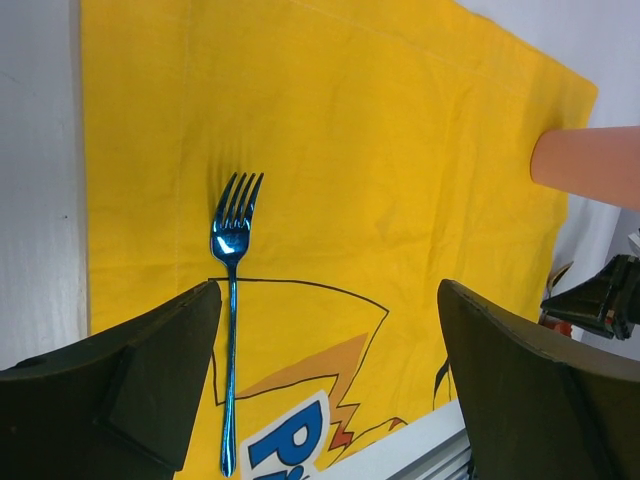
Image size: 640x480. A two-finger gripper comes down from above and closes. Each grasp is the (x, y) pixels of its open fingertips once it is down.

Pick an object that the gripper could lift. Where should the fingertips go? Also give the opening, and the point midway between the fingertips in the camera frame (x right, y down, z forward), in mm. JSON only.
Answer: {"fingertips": [[187, 194], [280, 201]], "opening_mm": 56, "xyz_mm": [-48, -24, 216]}

